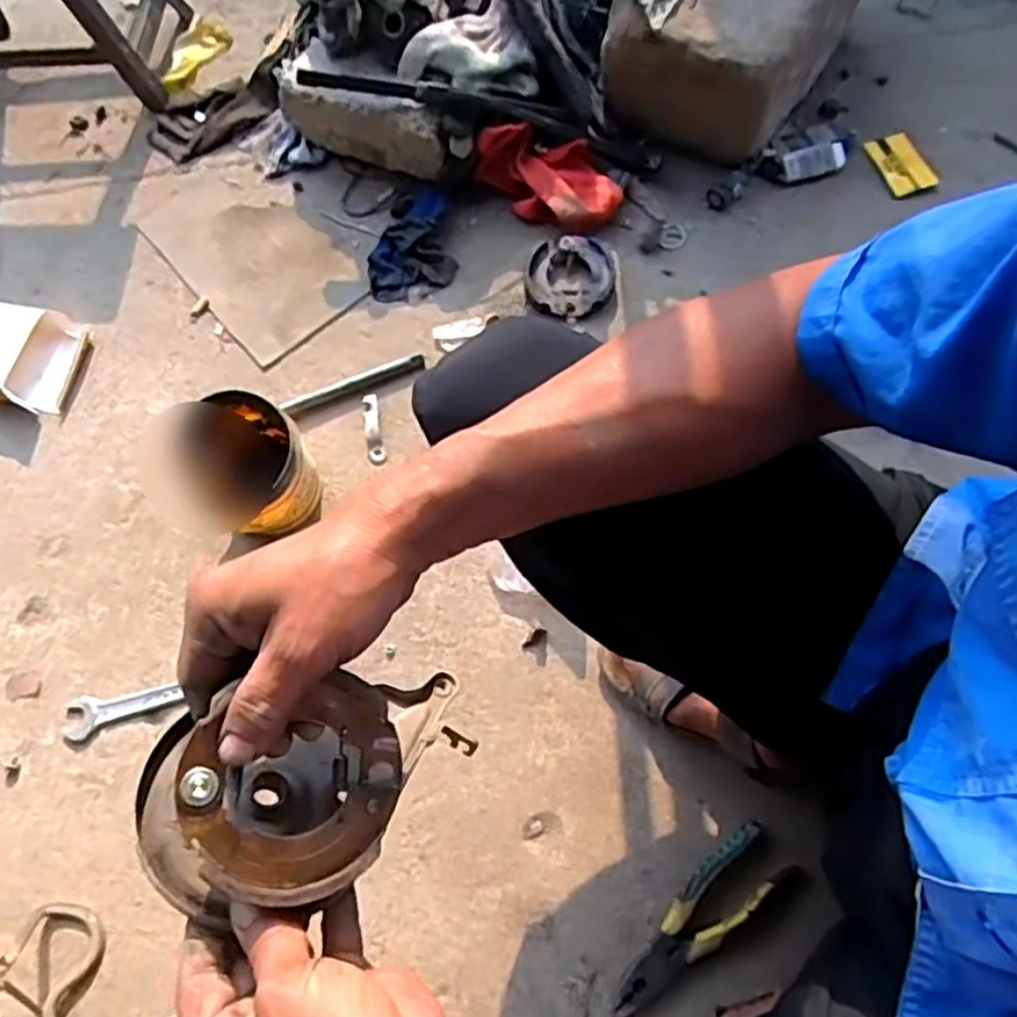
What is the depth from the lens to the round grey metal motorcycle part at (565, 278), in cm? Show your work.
Opposite edges: (524, 279), (616, 279)
Actual size across the view ≈ 10.2 cm
Size in pixels = 616 - 524 = 92 px
Focal length ≈ 770 px
Depth = focal length × actual size / size in pixels = 770 × 10.2 / 92 = 85.4 cm
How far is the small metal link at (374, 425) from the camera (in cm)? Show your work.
Opposite edges: (367, 394), (378, 466)
Actual size across the view ≈ 7.8 cm
Size in pixels = √((378 - 367)² + (466 - 394)²) = 73 px
Depth = focal length × actual size / size in pixels = 770 × 7.8 / 73 = 82.3 cm
